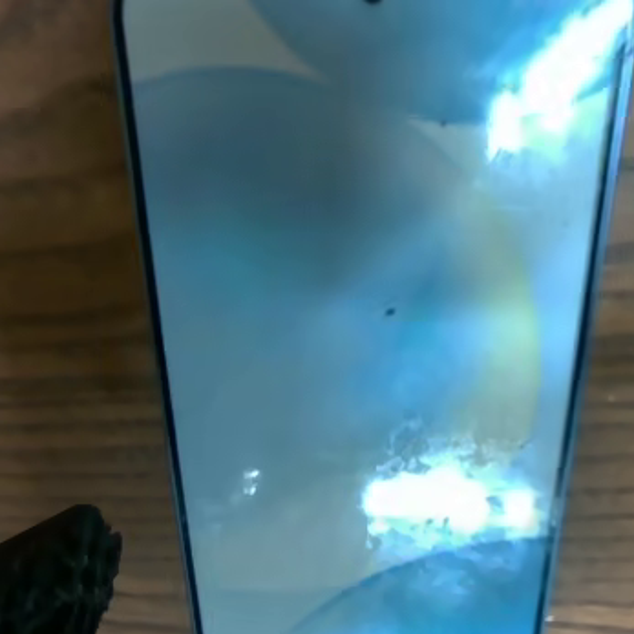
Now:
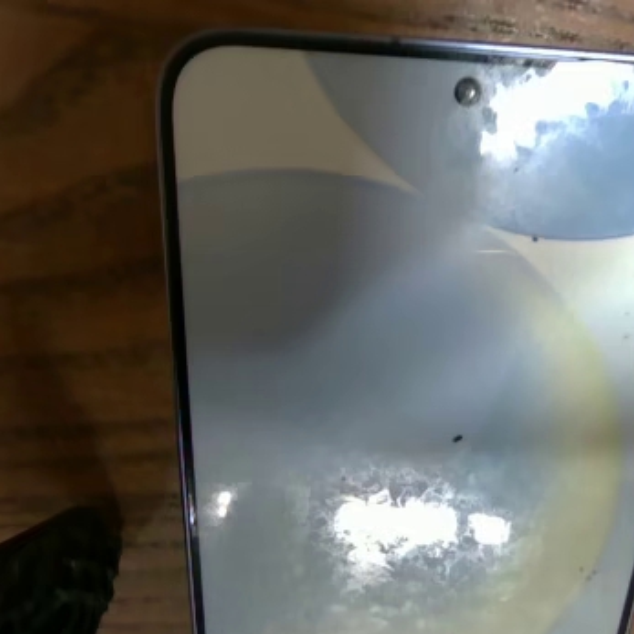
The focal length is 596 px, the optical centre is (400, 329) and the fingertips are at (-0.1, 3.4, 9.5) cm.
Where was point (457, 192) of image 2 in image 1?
[370, 82]
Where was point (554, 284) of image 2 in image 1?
[465, 165]
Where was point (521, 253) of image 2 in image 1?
[432, 137]
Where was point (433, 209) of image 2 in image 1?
[352, 100]
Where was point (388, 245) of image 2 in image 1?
[315, 134]
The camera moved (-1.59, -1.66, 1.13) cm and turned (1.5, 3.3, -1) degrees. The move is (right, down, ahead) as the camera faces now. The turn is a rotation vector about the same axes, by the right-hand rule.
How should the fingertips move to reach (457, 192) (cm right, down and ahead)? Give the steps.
Match in image 1: (370, 82)
Lens distortion: small
Without the rotation = (370, 82) rotated by (-1.5, -3.3, 1) degrees = (340, 98)
Shift in x = 340 − 457 = -117 px
Pixels from centre = 340 − 400 = -60 px
Depth = (focal length × move right − pixels from centre × move ahead) ÷ shift = (596 × (-1.59) − (-60) × 1.13) ÷ (-117) = (-947.64 − (-67.8)) ÷ (-117) = -879.84 ÷ (-117) = 7.5 cm
Right of the camera = (x − centre x) × depth ÷ focal length = (457 − 400) × 7.5 ÷ 596 = 0.7 cm
Down from the camera = (y − centre y) × depth ÷ focal length = (192 − 329) × 7.5 ÷ 596 = -1.7 cm
From the fingertips = (right, down, depth) − fingertips = (0.7, -1.7, 7.5) − (-0.1, 3.4, 9.5) = (0.8, -5.1, -2.0) cm
Would closing now pinch that exact spot? no
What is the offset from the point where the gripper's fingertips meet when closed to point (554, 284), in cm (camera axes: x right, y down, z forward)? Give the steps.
Match in image 1: (465, 165)
Lens distortion: small
Without the rotation = (465, 165) rotated by (-1.5, -3.3, 1) degrees = (433, 183)
Shift in x = 433 − 554 = -121 px
Pixels from centre = 433 − 400 = 33 px
Depth = (focal length × move right − pixels from centre × move ahead) ÷ shift = (596 × (-1.59) − 33 × 1.13) ÷ (-121) = (-947.64 − 37.29) ÷ (-121) = -984.93 ÷ (-121) = 8.1 cm
Right of the camera = (x − centre x) × depth ÷ focal length = (554 − 400) × 8.1 ÷ 596 = 2.1 cm
Down from the camera = (y − centre y) × depth ÷ focal length = (284 − 329) × 8.1 ÷ 596 = -0.6 cm
From the fingertips = (right, down, depth) − fingertips = (2.1, -0.6, 8.1) − (-0.1, 3.4, 9.5) = (2.2, -4.0, -1.4) cm
Would closing now pinch that exact spot? no
